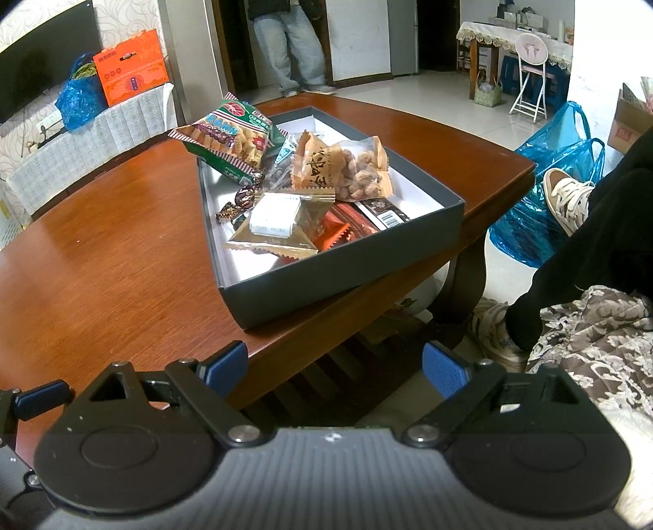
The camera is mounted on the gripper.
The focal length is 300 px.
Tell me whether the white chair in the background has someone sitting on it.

No, it's empty.

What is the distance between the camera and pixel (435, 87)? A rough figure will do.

Its depth is about 9 ft.

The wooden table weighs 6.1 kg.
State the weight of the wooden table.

6.1 kg

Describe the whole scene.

A dark grey box with a white interior holds assorted packaged snacks on a polished brown wooden table in a home. Black gripper parts with blue tips show at the bottom, and parts of two people are visible, one standing at the back and one at the right. Blue plastic bags, an orange bag and a white chair are also around the room.

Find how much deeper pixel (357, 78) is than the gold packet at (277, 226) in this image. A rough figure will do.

It's 9 ft deeper.

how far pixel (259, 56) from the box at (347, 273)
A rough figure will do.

The distance is about 14 ft.

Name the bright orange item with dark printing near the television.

A shopping bag.

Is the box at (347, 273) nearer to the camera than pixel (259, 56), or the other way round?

The box at (347, 273), it seems.

